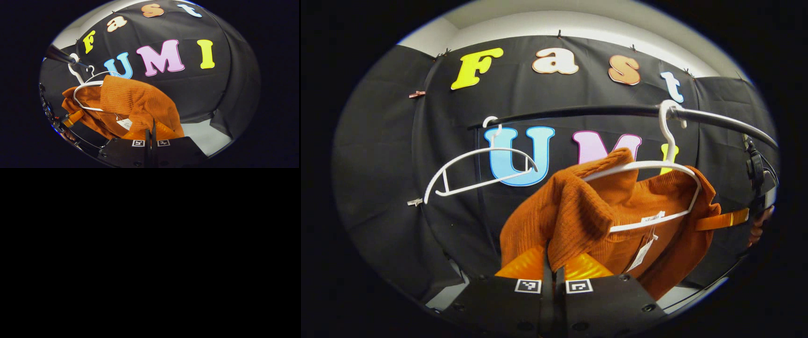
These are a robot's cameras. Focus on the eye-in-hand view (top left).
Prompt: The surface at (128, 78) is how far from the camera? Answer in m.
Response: about 0.722m

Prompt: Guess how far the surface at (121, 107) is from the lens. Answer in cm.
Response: about 10.3cm

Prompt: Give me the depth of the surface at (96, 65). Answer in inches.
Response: about 27.1in

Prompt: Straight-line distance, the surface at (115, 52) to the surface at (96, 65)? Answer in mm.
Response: about 338mm

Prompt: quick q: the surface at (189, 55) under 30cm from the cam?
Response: no

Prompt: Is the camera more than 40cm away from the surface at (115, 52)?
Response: yes

